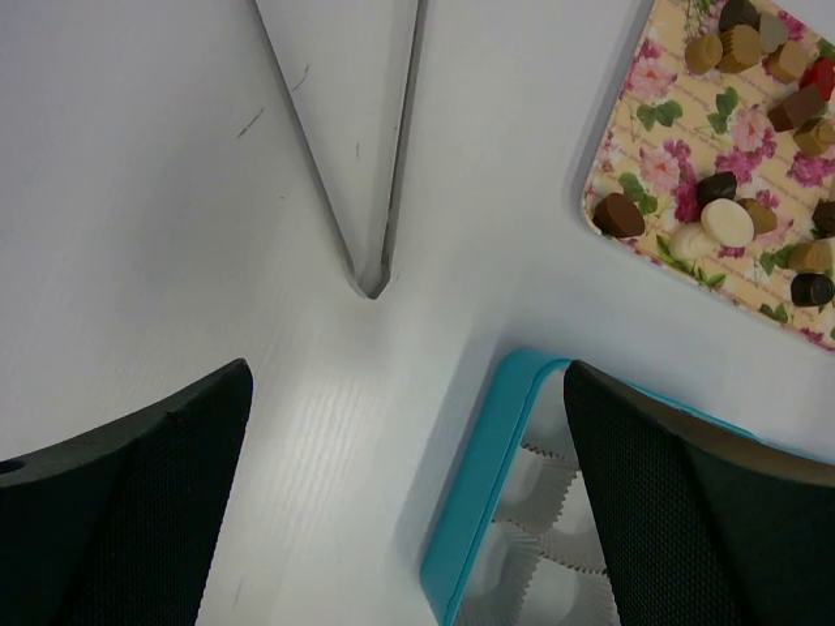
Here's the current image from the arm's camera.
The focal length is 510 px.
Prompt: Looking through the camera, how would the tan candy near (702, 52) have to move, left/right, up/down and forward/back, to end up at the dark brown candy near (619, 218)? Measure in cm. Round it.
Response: 7 cm to the left, then 12 cm down, then 2 cm back

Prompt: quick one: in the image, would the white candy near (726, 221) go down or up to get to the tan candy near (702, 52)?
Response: Up

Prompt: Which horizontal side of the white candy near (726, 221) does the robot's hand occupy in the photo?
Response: Left

